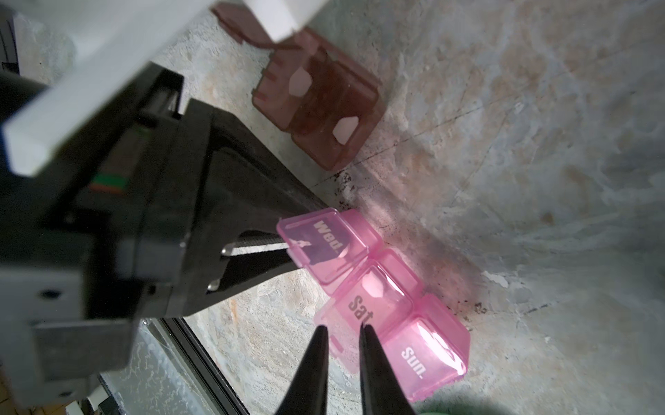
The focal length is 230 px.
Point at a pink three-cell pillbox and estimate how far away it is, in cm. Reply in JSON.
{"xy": [336, 254], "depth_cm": 10.1}
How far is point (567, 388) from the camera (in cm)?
10.6
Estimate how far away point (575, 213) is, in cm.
9.1
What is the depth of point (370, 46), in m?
0.112
